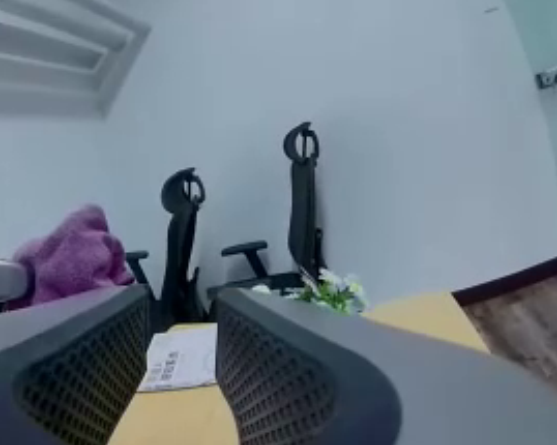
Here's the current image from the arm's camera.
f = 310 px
### From where this photo was taken, how far away is the cloth at (67, 249)? In metres, please. Tell me briefly.
It's 0.17 m away.

### Compute the depth of the surface at (65, 257) in camera coordinates. In metres, please. Tell me briefly.
Estimated at 0.17 m.

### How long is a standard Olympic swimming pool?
An Olympic swimming pool is 50 metres long.

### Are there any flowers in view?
Yes, there are some white flowers with green leaves.

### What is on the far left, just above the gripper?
It's a bunched-up purple cloth, probably a towel.

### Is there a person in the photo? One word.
No

